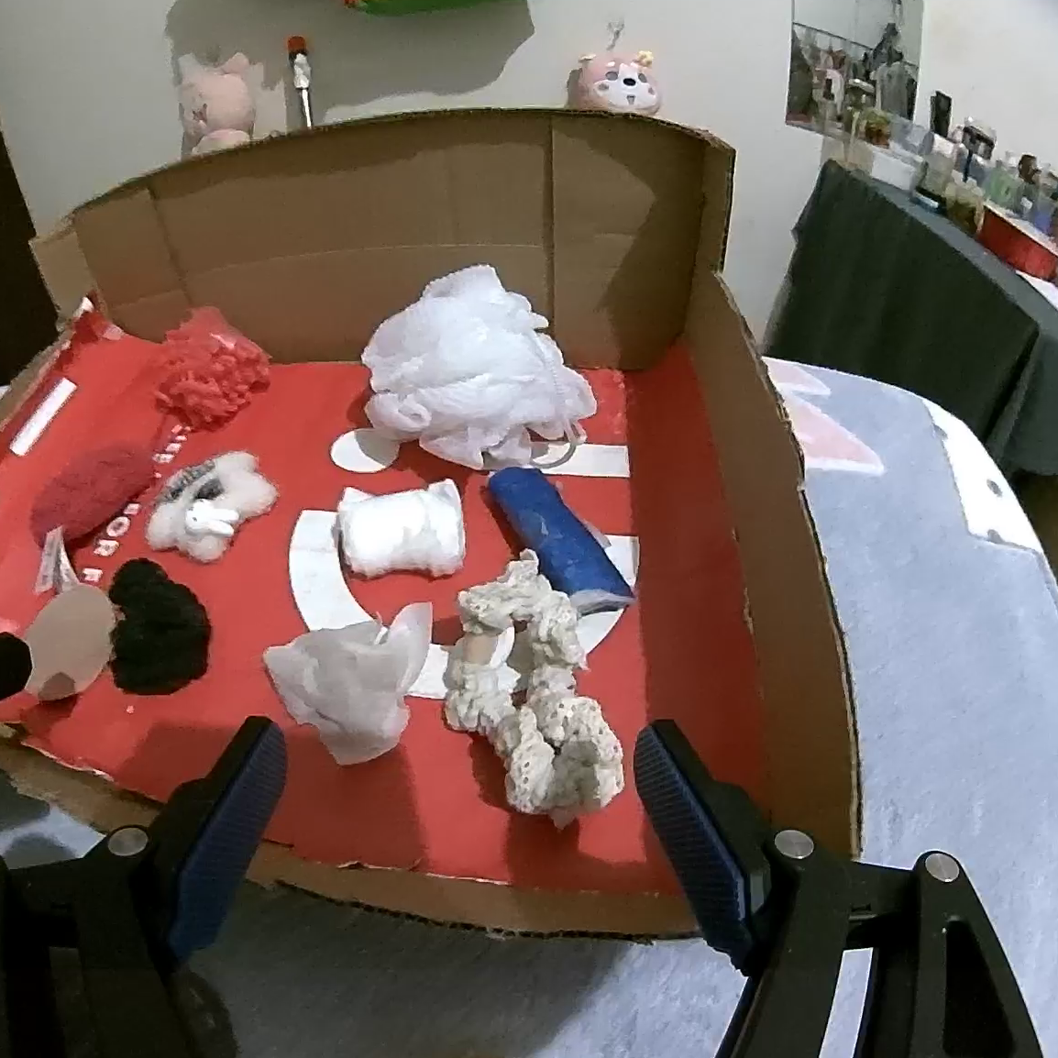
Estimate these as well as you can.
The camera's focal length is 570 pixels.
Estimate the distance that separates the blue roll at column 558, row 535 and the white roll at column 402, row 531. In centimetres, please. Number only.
5.4

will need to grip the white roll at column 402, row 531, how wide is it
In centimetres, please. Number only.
2.9

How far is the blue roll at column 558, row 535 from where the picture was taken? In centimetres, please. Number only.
19.3

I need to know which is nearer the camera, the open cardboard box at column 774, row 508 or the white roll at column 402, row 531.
open cardboard box

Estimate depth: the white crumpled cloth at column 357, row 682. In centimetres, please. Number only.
16.0

